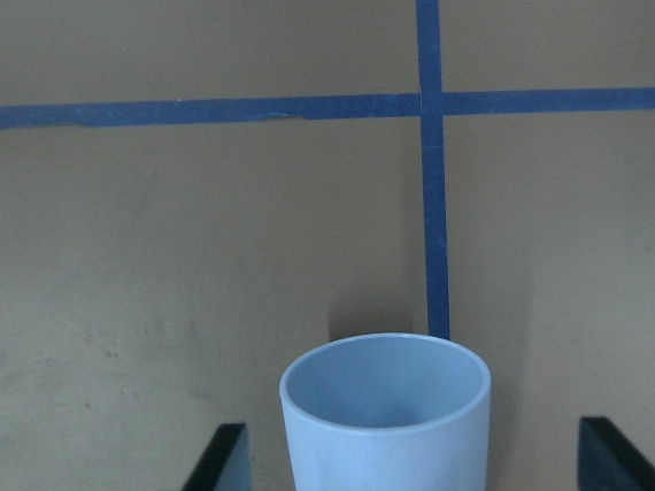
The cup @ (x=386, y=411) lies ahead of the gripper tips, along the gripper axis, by 7.2 centimeters.
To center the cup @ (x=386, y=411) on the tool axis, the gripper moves 0.5 centimeters to the left and 2.5 centimeters down.
